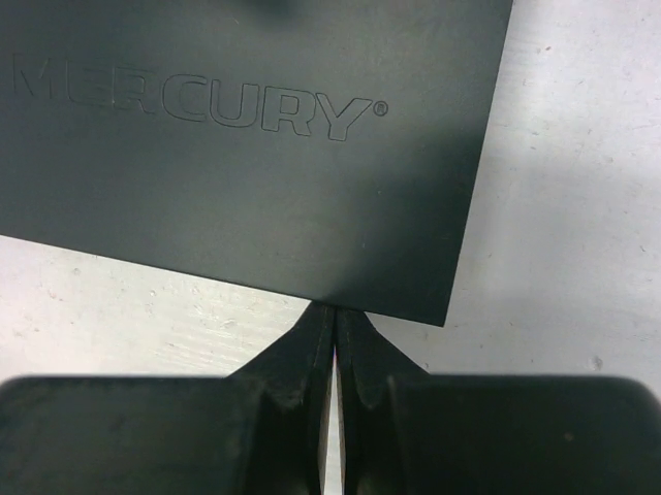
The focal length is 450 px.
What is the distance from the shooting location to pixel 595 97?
120 mm

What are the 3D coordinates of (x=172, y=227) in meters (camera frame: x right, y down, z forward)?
(-0.045, -0.006, 0.129)

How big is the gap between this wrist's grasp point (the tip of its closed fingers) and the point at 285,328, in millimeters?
22

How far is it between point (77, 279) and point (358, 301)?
0.116 metres

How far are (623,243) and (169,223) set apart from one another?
131 millimetres

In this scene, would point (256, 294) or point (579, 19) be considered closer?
point (579, 19)

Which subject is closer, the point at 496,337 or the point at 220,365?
the point at 496,337

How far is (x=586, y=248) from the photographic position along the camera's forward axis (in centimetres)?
13.0

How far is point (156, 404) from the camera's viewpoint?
32 mm

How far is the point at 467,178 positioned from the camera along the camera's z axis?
113 millimetres

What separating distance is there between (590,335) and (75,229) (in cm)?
16.0

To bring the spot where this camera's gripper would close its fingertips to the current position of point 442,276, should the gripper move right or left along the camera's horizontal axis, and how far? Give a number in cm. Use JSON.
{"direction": "right", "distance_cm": 2.9}

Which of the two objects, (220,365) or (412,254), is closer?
(412,254)

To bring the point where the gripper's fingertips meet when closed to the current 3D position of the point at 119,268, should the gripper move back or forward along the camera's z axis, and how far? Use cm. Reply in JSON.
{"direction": "forward", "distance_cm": 1.9}

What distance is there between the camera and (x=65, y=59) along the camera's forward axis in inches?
4.82

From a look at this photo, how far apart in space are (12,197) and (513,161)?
15.0 cm

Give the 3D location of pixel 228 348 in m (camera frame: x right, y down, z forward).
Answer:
(-0.037, 0.037, 0.166)

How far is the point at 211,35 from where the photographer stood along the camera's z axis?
11.5 centimetres

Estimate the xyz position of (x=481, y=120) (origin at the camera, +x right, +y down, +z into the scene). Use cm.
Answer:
(3.7, -3.1, 10.9)

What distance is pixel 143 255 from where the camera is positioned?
5.24 inches

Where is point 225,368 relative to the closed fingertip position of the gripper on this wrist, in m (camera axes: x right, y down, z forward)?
(-0.040, 0.027, 0.019)

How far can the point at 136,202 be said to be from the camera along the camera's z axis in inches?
5.07

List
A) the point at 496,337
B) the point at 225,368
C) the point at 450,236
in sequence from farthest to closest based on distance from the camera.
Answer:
the point at 225,368
the point at 496,337
the point at 450,236

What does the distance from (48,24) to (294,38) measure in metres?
0.068

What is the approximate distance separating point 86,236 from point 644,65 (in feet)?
0.541

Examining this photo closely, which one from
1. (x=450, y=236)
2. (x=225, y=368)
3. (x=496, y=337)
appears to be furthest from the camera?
(x=225, y=368)

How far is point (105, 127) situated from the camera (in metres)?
0.125
